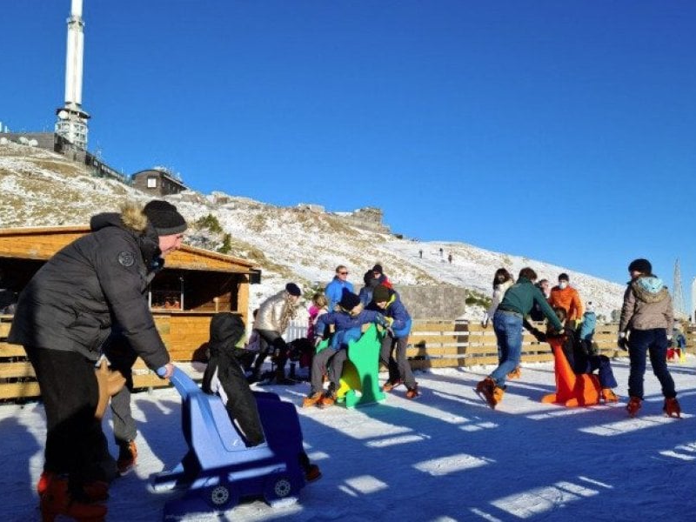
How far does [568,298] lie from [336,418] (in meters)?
6.45

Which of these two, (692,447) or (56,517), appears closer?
(56,517)

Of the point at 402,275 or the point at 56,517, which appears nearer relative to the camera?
the point at 56,517

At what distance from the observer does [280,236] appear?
156ft

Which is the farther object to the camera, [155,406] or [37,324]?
[155,406]

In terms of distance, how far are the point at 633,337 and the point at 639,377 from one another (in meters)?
0.48

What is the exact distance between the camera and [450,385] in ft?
30.6

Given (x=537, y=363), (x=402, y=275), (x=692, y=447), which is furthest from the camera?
(x=402, y=275)

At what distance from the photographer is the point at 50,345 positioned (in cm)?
282

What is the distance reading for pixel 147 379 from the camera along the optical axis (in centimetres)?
762

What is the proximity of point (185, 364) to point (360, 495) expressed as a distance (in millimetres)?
9352

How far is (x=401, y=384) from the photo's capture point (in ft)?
29.6

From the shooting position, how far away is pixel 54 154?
71062 mm

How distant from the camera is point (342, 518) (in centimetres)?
319

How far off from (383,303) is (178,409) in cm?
278

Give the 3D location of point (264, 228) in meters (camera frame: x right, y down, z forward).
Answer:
(-6.96, -2.73, 48.47)

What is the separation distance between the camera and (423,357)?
1170 cm

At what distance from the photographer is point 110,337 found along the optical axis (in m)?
3.37

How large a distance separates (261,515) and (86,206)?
4141cm

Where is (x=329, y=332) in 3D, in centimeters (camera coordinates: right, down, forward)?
(-25, 95, 761)

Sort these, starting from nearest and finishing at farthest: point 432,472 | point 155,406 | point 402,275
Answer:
point 432,472 < point 155,406 < point 402,275

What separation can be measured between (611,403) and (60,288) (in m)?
6.98

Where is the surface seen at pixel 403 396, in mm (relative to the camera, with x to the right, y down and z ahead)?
(758, 1857, 7937)
